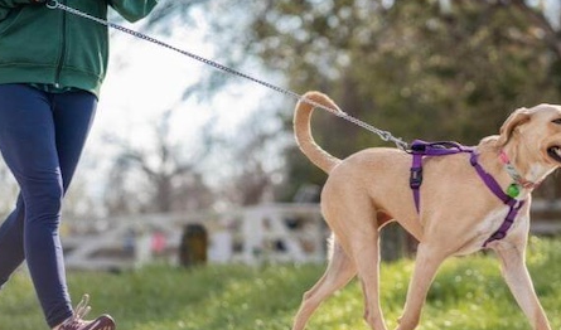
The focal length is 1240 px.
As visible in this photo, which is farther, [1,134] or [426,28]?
[426,28]

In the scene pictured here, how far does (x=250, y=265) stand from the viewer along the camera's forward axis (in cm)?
1557

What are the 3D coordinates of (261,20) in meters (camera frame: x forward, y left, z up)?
(19.61, 0.30, 2.29)

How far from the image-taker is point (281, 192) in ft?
146

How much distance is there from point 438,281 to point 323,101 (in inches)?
210

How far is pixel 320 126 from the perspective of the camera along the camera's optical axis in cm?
4069

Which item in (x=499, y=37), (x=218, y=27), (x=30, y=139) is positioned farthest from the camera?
(x=499, y=37)

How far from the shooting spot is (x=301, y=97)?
6.73 meters

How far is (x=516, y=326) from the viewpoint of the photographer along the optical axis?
32.8 ft

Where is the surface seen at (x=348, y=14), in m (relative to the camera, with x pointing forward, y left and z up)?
(20.61, -1.13, 2.51)

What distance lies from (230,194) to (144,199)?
13.3 feet

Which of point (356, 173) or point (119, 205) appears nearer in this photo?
point (356, 173)

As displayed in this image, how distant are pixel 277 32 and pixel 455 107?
11.3 m

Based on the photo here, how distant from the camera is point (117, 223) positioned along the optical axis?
84.5ft

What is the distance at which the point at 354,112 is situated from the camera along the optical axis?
1542 inches

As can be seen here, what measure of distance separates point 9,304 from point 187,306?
205cm

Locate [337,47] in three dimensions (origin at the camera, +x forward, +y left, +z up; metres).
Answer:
(21.43, -0.98, 2.04)

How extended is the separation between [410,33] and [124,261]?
26.3ft

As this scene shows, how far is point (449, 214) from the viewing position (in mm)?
5958

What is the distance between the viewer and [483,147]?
6166 mm

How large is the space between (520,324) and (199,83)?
10.00 meters

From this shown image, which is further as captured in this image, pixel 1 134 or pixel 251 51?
pixel 251 51

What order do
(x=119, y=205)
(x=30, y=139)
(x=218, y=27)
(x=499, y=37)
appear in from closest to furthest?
1. (x=30, y=139)
2. (x=218, y=27)
3. (x=499, y=37)
4. (x=119, y=205)
